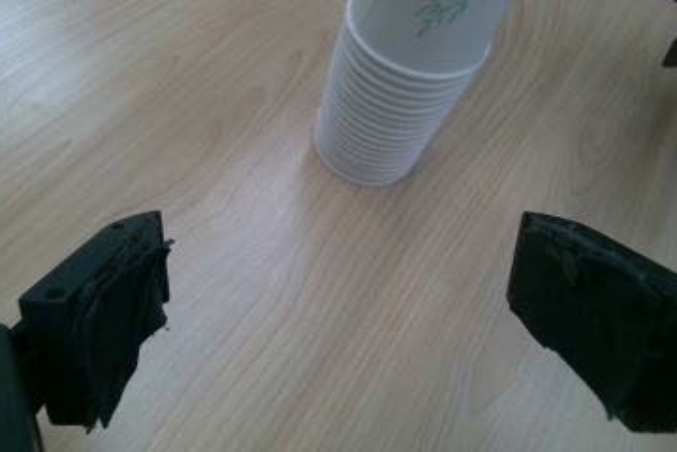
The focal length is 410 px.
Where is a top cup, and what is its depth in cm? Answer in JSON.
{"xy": [431, 34], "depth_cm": 16.8}
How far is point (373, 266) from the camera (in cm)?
24.3
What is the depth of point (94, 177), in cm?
24.5
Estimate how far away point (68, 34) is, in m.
0.291
